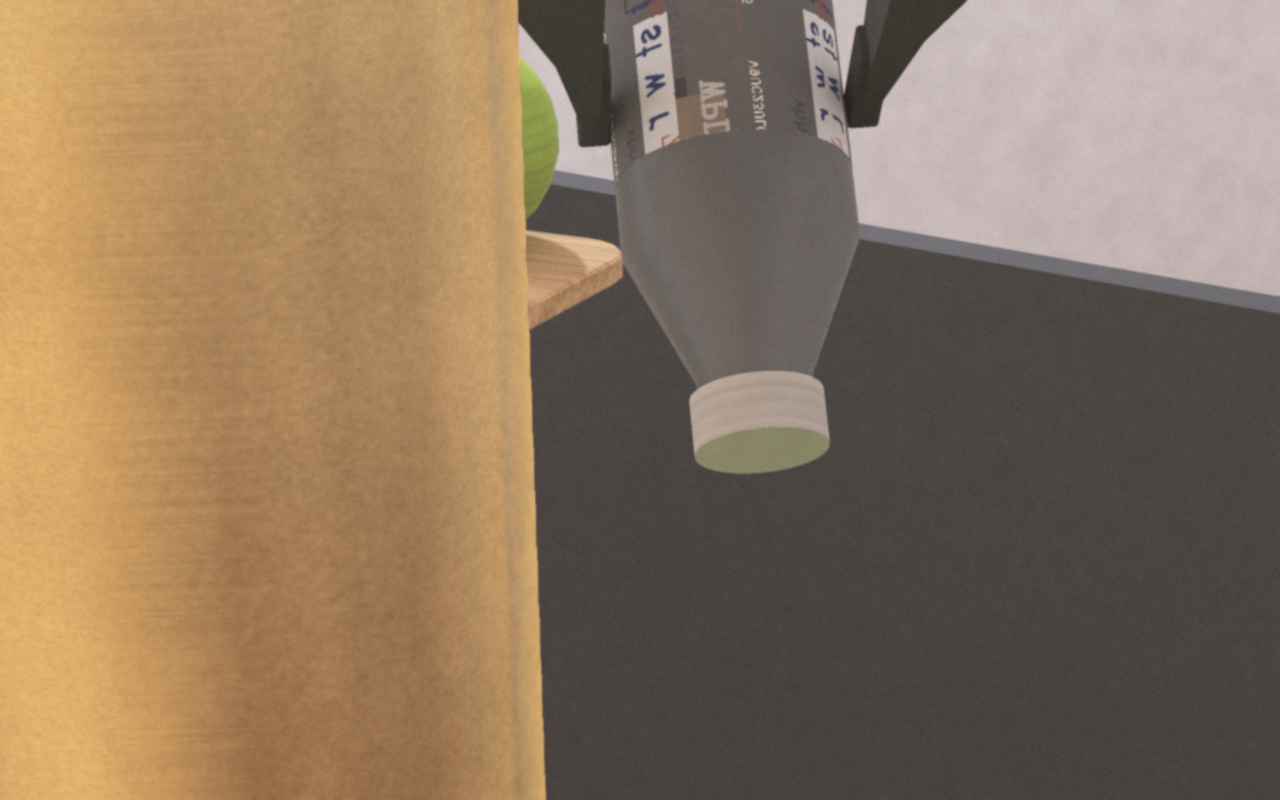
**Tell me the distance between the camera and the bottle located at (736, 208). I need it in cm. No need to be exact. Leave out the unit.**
66

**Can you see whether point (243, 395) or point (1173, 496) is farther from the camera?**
point (1173, 496)

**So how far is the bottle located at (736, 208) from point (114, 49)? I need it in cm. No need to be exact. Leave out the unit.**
34

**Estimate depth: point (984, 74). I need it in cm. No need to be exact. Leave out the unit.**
446

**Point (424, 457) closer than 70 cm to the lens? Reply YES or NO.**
YES.

